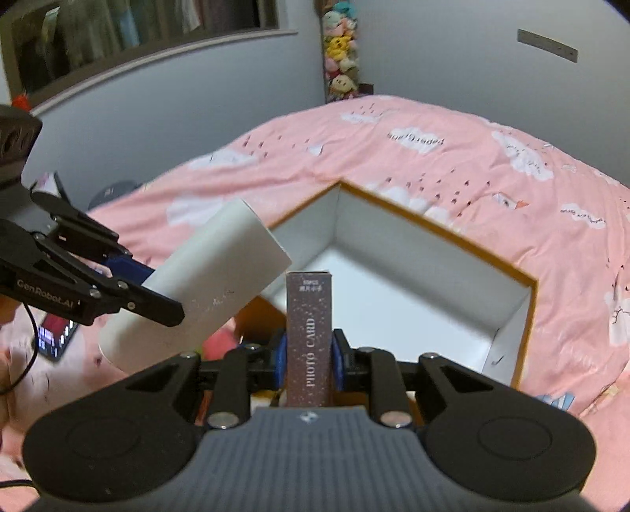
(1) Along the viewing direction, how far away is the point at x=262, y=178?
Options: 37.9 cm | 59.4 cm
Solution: 59.4 cm
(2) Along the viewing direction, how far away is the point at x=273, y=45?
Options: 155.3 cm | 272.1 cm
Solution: 155.3 cm
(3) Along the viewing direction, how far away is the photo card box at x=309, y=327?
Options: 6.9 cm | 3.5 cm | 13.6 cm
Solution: 13.6 cm
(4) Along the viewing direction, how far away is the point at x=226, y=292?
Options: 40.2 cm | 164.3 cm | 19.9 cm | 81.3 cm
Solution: 19.9 cm
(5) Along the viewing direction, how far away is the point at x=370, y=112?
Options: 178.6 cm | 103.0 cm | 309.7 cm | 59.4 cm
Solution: 103.0 cm
